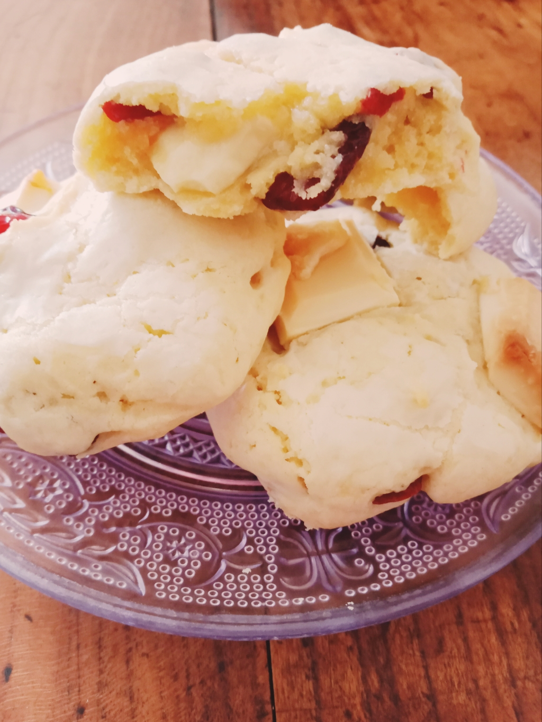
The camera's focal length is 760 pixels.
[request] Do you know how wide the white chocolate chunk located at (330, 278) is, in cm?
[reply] 2.1 cm
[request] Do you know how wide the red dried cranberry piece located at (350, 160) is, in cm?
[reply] 0.9 cm
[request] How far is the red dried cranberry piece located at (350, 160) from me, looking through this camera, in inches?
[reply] 5.1 in
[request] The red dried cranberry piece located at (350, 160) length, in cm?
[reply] 2.1 cm
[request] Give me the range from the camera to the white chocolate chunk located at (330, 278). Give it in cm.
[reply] 14.8 cm
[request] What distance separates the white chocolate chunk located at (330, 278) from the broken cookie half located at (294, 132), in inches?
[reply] 1.3 in
